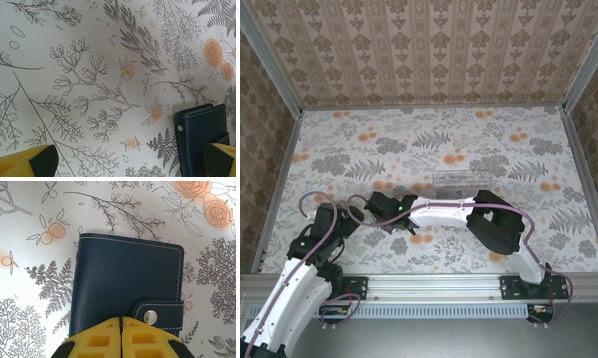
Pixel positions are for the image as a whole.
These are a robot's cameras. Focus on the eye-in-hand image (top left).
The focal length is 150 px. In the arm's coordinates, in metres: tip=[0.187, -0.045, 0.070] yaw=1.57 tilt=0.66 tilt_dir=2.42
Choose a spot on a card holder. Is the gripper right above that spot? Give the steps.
Card holder: at (201, 145)
Going straight down, the gripper lands at: (101, 132)
Error right in the picture: about 0.114 m
Error up in the picture: about -0.025 m
Picture right, in the arm's axes = (cos(yaw), sin(yaw)) = (cos(1.57), sin(1.57)) = (0.001, 1.000)
Picture up, in the arm's axes = (-sin(yaw), cos(yaw)) = (-1.000, 0.001)
Move = error right * picture right + error up * picture up = 0.114 * (0.001, 1.000) + (-0.025) * (-1.000, 0.001) = (0.025, 0.114) m
Target = tip + move = (0.187, -0.045) + (0.025, 0.114) = (0.212, 0.069) m
Distance to move = sqrt(0.025^2 + 0.114^2) = 0.117 m
Lined up (within 0.02 m)? 0.117 >= 0.02, so no
